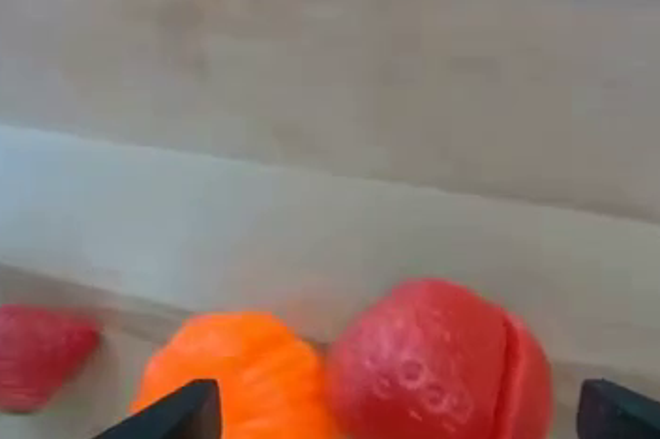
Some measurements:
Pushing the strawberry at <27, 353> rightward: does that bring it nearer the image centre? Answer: Yes
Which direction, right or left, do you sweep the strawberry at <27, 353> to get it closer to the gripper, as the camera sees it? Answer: Right
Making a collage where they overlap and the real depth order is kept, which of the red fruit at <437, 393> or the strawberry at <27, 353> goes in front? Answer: The red fruit
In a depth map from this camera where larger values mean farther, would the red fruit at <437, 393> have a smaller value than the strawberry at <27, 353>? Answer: Yes
